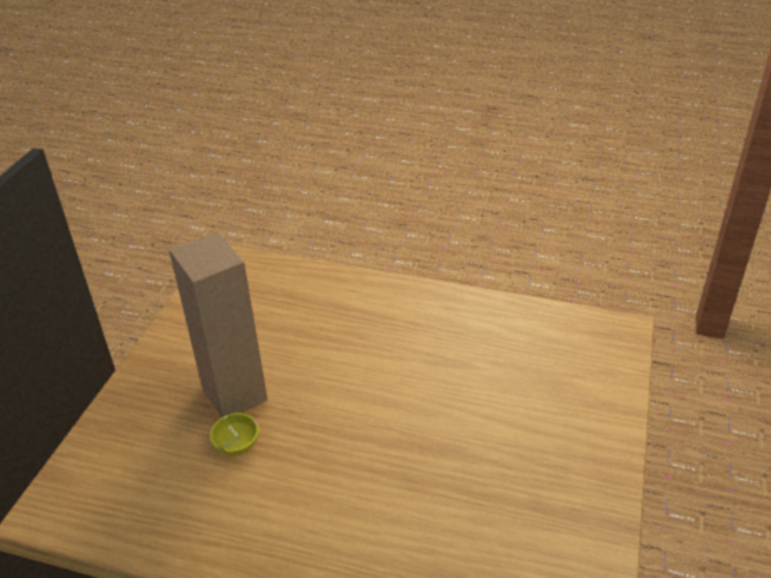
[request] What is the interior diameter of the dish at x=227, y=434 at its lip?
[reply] about 56 millimetres
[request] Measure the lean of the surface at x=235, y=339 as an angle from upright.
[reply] about 0°
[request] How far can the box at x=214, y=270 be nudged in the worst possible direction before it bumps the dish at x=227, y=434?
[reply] about 6 millimetres
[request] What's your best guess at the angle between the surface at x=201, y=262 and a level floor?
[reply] about 0°
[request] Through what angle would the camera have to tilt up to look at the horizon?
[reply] about 41°
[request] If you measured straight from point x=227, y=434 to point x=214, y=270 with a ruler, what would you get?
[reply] about 242 millimetres
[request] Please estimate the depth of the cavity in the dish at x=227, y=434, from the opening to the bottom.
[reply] about 13 millimetres
